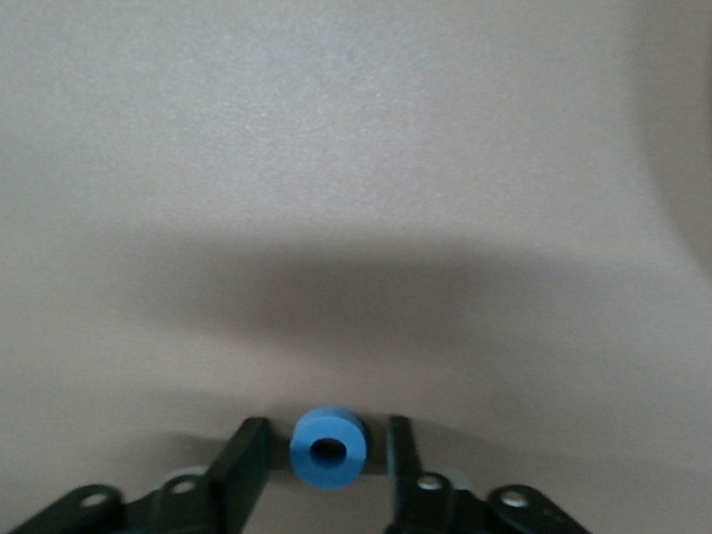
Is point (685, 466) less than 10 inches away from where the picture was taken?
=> yes
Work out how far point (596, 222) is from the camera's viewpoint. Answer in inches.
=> 5.8 inches or so.
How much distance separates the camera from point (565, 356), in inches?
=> Approximately 6.0 inches.
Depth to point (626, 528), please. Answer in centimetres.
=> 16.3 centimetres or so.
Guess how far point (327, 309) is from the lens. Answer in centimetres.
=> About 14.9 centimetres from the camera.
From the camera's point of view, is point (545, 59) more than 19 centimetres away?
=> no
